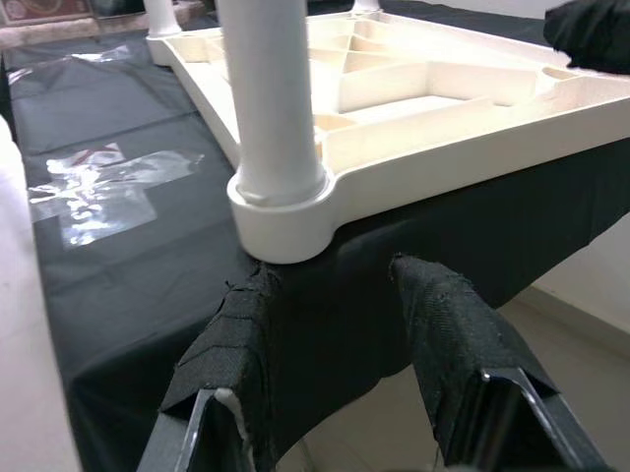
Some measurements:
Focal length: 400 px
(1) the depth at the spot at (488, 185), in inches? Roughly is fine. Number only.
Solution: 9
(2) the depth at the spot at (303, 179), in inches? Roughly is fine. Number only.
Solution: 7
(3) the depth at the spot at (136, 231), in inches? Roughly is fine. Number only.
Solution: 10
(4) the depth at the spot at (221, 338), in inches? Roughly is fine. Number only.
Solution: 3
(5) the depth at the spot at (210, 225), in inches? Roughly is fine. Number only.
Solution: 10
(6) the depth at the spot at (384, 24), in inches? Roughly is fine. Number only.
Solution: 22
